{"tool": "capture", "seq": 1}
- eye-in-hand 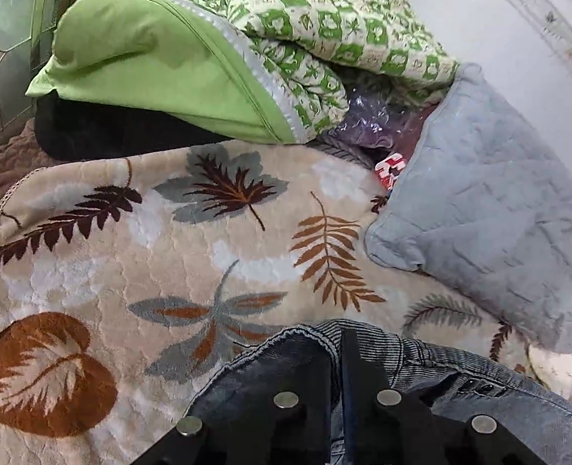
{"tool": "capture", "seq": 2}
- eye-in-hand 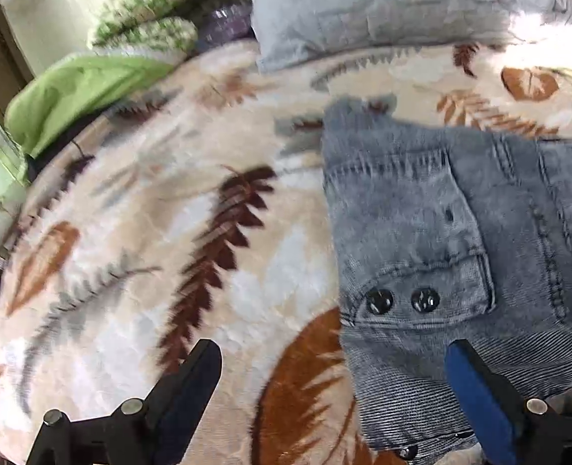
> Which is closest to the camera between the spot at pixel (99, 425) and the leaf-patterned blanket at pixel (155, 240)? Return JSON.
{"answer": "spot at pixel (99, 425)"}
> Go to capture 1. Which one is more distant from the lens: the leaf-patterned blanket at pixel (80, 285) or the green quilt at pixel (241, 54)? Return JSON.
{"answer": "green quilt"}
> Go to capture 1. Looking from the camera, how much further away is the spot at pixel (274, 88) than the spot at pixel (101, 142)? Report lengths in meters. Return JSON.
{"answer_m": 0.057}
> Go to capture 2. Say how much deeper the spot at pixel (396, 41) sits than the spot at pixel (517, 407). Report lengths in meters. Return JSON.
{"answer_m": 0.377}
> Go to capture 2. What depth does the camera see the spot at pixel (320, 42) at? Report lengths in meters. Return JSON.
{"answer_m": 0.443}
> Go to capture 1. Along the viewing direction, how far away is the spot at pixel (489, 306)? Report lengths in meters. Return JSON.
{"answer_m": 0.466}
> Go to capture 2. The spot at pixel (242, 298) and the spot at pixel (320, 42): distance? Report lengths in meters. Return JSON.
{"answer_m": 0.439}
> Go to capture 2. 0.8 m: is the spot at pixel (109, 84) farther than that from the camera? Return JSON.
{"answer": false}
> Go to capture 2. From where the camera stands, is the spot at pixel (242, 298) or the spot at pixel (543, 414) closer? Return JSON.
{"answer": "spot at pixel (543, 414)"}
